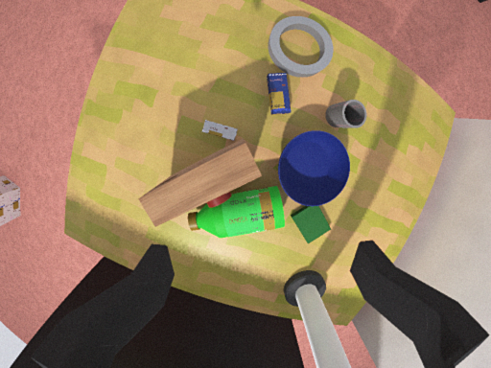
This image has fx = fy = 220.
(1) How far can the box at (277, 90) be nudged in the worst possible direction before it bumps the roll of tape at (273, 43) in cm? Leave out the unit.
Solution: 0.7
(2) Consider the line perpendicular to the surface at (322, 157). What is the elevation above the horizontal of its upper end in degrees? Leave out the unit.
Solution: 88
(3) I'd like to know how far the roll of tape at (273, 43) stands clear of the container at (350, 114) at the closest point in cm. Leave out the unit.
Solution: 5.9
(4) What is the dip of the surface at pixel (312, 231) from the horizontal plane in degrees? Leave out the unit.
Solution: 0
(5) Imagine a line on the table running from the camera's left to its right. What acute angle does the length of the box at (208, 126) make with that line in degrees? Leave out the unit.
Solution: 17
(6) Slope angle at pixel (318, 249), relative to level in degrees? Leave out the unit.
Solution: 0
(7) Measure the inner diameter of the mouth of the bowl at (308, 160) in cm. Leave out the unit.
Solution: 11.4
